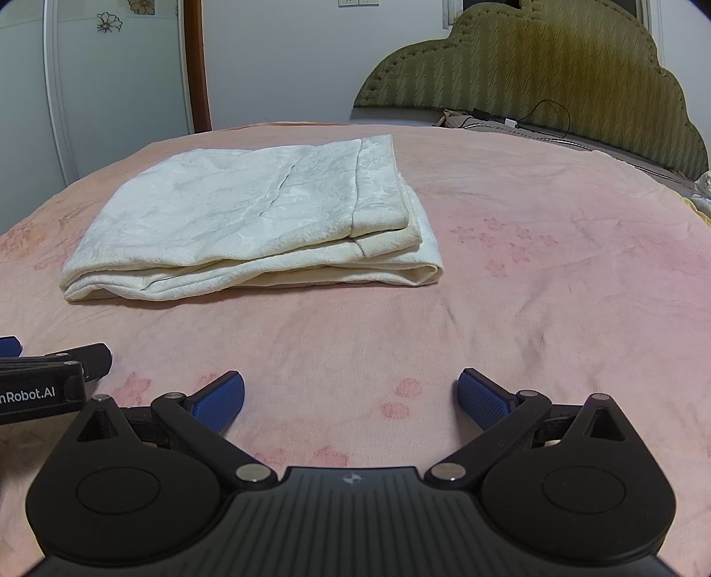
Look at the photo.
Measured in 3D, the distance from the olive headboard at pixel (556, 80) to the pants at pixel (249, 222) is 1546 mm.
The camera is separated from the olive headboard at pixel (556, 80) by 1015 mm.
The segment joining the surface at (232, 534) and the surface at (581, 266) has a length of 270 mm.
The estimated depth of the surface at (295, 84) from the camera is 1263 mm.
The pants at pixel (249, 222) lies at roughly 210 mm from the camera.
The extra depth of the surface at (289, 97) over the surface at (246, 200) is 1056 mm.
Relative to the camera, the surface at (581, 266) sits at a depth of 214 mm.
